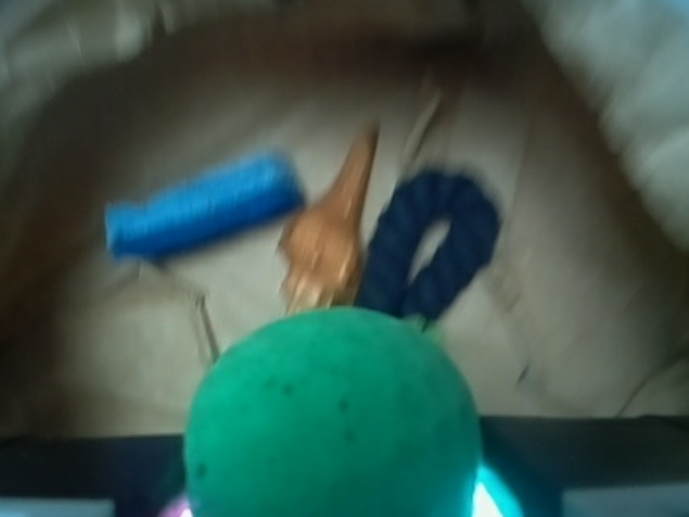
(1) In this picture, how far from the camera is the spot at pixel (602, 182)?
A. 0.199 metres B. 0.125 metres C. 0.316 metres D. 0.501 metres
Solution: A
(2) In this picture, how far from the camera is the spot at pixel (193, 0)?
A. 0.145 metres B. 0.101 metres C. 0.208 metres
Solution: A
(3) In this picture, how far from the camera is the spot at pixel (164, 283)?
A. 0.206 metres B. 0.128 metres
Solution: A
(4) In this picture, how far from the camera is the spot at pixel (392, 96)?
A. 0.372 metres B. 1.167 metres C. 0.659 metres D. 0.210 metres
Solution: D
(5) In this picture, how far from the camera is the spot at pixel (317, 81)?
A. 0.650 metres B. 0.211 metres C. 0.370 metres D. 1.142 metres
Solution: B
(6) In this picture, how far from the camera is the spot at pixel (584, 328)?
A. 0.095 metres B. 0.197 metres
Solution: B
